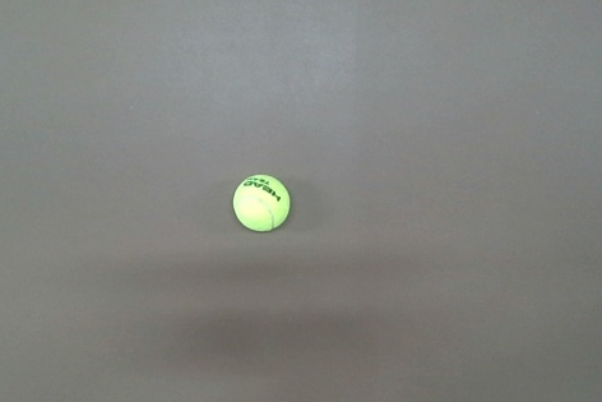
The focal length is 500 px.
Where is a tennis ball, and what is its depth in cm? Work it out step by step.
Location: (260, 198)
Edge pixels: (234, 203), (290, 203)
Size in pixels = 290 - 234 = 56 px
Actual size ≈ 6.5 cm
Distance = focal length × actual size / size in pixels = 500 × 6.5 / 56 = 58.0 cm
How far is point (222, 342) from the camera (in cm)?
64.7
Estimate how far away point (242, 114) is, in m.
0.60
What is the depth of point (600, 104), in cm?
59.1
